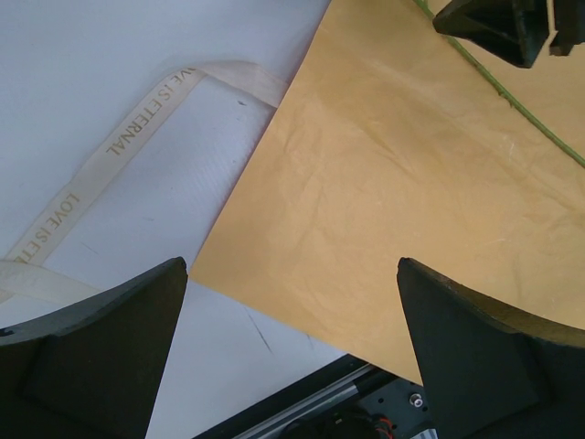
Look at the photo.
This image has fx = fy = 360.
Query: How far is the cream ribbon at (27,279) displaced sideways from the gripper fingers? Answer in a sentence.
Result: The lateral move that lines the hand up with the cream ribbon at (27,279) is 0.224 metres to the left.
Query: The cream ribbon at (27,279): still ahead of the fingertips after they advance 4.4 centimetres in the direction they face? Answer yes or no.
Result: yes
